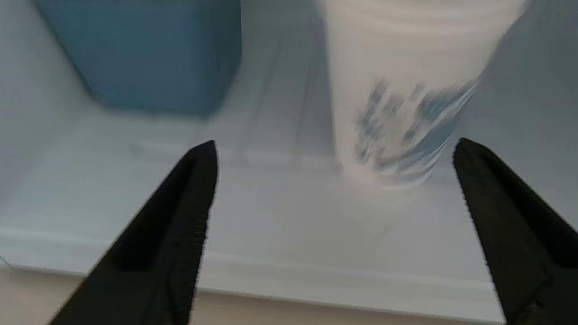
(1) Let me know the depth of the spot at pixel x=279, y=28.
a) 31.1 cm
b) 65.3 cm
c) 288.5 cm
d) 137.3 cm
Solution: a) 31.1 cm
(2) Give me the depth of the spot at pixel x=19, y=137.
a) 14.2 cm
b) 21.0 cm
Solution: b) 21.0 cm
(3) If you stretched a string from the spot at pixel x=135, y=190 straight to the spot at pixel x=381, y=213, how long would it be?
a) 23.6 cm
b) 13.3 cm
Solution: b) 13.3 cm
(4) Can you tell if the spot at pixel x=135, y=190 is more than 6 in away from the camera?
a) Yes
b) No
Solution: a) Yes
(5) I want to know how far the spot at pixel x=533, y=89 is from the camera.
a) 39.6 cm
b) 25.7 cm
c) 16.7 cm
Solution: b) 25.7 cm
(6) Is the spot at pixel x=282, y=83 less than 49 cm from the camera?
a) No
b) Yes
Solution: b) Yes
